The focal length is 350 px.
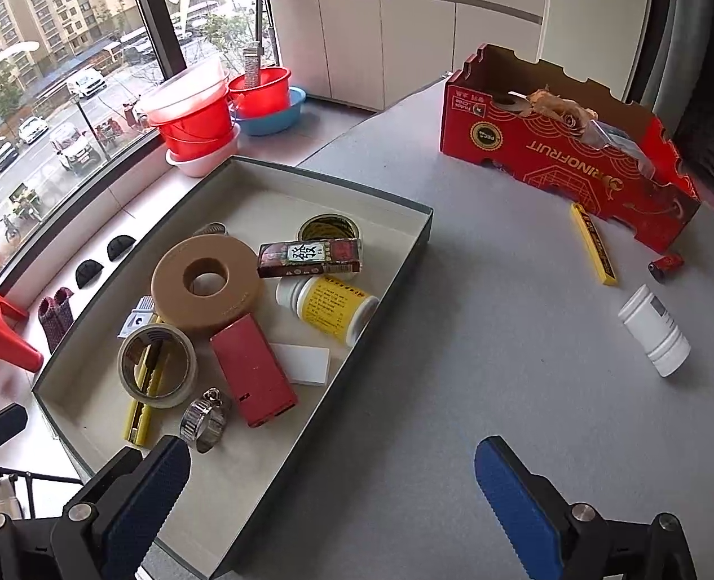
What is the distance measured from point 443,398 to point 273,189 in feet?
0.778

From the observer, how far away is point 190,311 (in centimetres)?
21.2

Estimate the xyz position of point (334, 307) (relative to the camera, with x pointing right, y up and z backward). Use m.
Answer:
(-0.013, -0.010, -0.202)

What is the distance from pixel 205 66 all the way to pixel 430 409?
1.269 m

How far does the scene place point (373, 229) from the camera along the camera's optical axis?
28.7cm

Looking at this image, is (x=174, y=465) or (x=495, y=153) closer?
(x=174, y=465)

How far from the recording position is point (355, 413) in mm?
204

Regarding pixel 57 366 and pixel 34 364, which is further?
pixel 34 364

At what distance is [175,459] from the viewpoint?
8.6 centimetres

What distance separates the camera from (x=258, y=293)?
0.234 metres

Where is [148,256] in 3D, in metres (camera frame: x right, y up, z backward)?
(-0.178, 0.035, -0.261)

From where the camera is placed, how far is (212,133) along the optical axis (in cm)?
114.7

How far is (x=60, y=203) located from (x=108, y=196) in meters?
0.230

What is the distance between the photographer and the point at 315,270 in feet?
0.707

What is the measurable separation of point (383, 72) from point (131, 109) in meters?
1.039

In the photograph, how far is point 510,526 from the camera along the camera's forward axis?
0.074 m

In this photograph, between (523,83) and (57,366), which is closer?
(57,366)

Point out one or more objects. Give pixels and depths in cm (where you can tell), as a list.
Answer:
- white tape roll (158,367): 20.5 cm
- yellow-labelled bottle (329,303): 20.3 cm
- shallow grey tray (388,292): 21.7 cm
- small red cylinder (667,264)
- red flat case (252,371): 19.5 cm
- tan foam ring (207,283)
